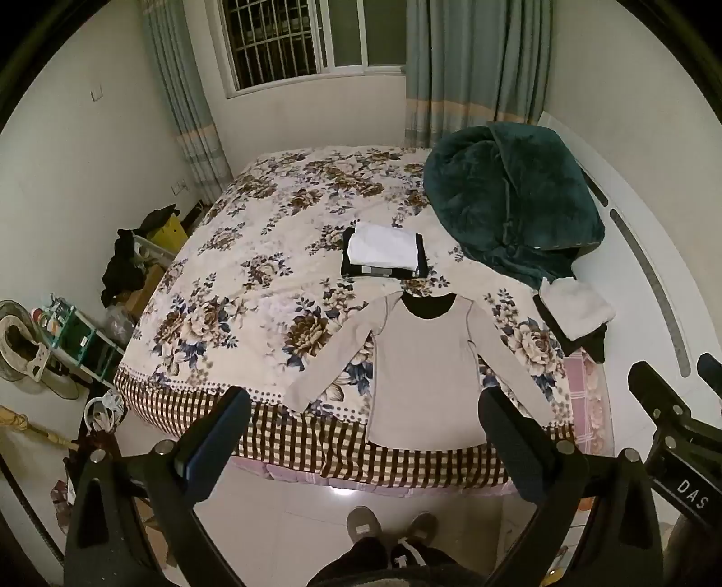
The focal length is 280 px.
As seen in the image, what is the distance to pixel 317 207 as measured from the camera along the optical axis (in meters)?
1.206

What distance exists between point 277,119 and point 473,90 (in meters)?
1.519

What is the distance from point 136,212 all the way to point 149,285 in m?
0.854

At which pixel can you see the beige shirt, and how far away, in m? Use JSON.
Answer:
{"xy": [423, 361], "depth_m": 0.775}

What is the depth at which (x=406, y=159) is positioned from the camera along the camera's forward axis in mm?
1432

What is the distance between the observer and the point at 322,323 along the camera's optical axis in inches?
33.87

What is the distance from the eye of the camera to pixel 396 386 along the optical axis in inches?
29.06

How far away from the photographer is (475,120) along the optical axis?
4.594ft

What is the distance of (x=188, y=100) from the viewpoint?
4.927 feet

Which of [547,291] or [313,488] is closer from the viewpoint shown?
[547,291]

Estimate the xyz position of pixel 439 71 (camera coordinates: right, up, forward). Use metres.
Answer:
(0.450, 1.390, 1.174)

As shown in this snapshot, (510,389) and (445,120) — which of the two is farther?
(445,120)

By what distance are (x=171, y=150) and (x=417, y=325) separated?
269.8 centimetres

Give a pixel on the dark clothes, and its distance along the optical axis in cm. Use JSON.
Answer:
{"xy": [582, 339], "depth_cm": 71.7}

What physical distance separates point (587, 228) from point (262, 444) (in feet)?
4.290

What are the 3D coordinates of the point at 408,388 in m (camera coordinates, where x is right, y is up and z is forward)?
(0.120, -0.237, 0.731)

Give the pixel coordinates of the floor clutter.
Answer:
(57,333)

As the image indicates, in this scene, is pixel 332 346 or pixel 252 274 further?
pixel 252 274

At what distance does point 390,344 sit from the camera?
0.814 meters

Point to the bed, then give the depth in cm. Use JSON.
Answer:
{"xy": [253, 253], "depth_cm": 106.2}

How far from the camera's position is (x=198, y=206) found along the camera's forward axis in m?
2.295
